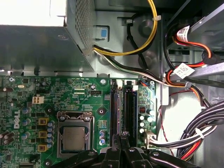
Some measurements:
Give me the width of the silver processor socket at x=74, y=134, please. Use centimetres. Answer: Around 3.2 cm, I'd say.
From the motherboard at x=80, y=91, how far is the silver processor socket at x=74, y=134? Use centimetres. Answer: roughly 6.2 cm
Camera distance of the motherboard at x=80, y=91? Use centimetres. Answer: 20.4 cm from the camera.
